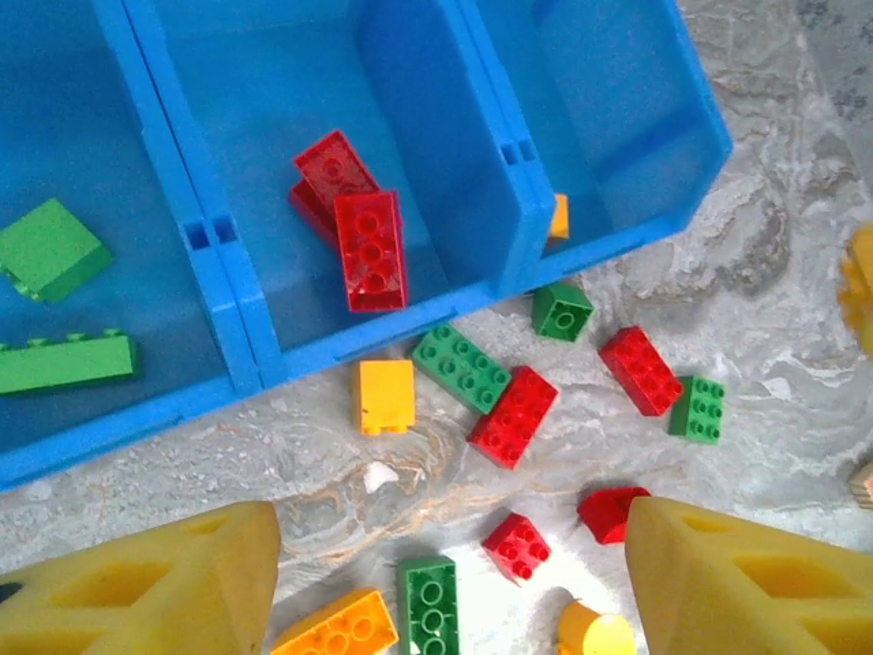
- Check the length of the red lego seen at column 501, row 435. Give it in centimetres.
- 6.4 centimetres
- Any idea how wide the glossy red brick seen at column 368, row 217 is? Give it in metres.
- 0.034 metres
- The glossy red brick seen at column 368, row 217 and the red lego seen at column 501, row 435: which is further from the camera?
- The red lego
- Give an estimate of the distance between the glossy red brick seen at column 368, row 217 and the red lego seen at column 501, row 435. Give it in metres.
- 0.162 metres
